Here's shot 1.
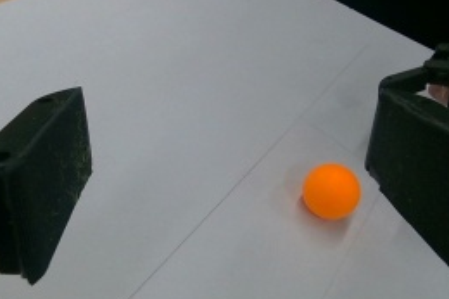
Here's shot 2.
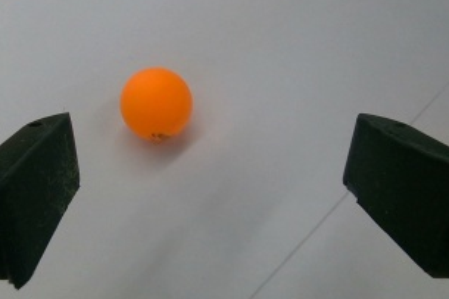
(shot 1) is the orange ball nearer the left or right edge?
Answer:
right
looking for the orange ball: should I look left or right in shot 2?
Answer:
left
